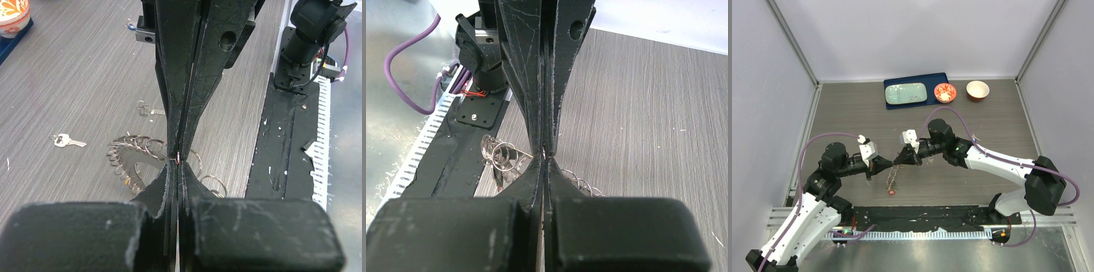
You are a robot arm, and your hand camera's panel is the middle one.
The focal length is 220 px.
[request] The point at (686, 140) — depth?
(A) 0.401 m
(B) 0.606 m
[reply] (A)
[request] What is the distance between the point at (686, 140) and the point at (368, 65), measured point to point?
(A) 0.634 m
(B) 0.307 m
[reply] (A)
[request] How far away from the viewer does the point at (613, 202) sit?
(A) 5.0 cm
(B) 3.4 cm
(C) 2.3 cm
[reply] (B)
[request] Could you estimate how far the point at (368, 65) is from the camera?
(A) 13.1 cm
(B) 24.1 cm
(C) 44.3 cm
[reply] (C)
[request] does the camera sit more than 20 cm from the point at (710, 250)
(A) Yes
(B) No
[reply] (A)
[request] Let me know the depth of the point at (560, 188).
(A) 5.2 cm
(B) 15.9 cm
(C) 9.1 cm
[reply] (C)
